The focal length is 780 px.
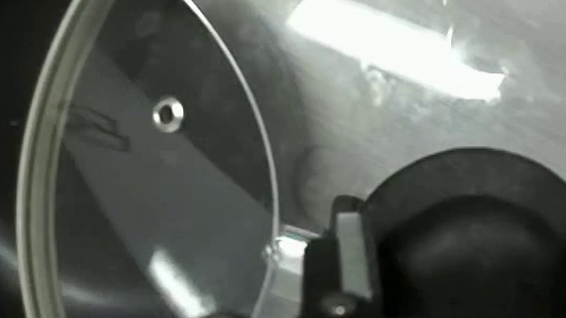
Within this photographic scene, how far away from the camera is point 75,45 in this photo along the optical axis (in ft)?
0.702

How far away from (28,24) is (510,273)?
35.2 centimetres

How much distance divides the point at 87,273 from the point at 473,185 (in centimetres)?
11.9

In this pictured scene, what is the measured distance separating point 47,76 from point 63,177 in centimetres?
2.9

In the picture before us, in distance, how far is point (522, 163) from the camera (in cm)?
16.6

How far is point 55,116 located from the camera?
21.8 cm

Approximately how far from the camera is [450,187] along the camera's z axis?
0.529ft

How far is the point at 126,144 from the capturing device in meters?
0.225

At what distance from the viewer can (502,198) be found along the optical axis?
15.7cm

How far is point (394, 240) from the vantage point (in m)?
0.158

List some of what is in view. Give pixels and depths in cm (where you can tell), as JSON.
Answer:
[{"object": "black knob", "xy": [489, 305], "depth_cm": 15.1}, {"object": "clear glass lid", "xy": [563, 101]}]

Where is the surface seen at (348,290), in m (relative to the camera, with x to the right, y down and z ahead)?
(0.011, 0.023, 0.132)

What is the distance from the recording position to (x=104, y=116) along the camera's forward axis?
0.222 m

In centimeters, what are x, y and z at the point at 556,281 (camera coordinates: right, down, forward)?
(5.4, 2.4, 15.1)

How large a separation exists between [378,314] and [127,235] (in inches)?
4.75
